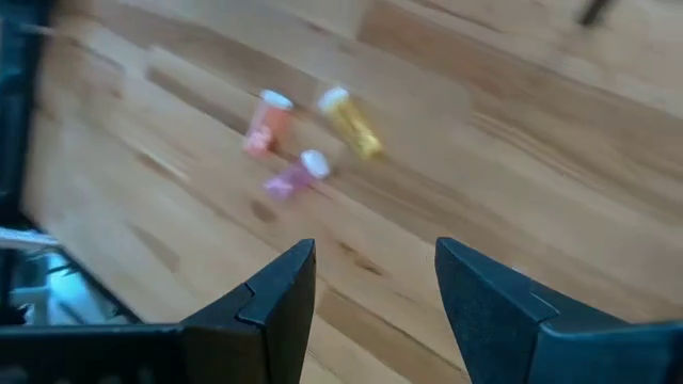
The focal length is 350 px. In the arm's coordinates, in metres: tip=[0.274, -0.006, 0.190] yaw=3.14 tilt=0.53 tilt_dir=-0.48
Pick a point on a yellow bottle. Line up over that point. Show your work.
Yellow bottle: at (335, 105)
Where the gripper would land: (472, 187)
Gap right in the picture ~ -0.122 m
Gap up in the picture ~ 0.072 m
Picture right, in the arm's axes = (cos(yaw), sin(yaw)) = (cos(3.14), sin(3.14)) = (-1.000, 0.002)
Picture up, in the arm's axes = (-sin(yaw), cos(yaw)) = (-0.002, -1.000)
Move = gap right * picture right + gap up * picture up = -0.122 * (-1.000, 0.002) + 0.072 * (-0.002, -1.000) = (0.122, -0.072) m
New position = tip + move = (0.274, -0.006) + (0.122, -0.072) = (0.396, -0.078) m
Distance to move = sqrt(0.122**2 + (-0.072)**2) = 0.142 m
Already lined up (within 0.02 m)? 0.142 >= 0.02, so no
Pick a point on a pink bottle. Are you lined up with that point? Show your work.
Pink bottle: at (310, 170)
Where the gripper would land: (472, 187)
Gap right in the picture ~ -0.152 m
Gap up in the picture ~ 0.011 m
Picture right, in the arm's axes = (cos(yaw), sin(yaw)) = (cos(3.14), sin(3.14)) = (-1.000, 0.002)
Picture up, in the arm's axes = (-sin(yaw), cos(yaw)) = (-0.002, -1.000)
Move = gap right * picture right + gap up * picture up = -0.152 * (-1.000, 0.002) + 0.011 * (-0.002, -1.000) = (0.152, -0.011) m
New position = tip + move = (0.274, -0.006) + (0.152, -0.011) = (0.426, -0.017) m
Distance to move = sqrt(0.152**2 + (-0.011)**2) = 0.152 m
Lined up (within 0.02 m)? 0.152 >= 0.02, so no
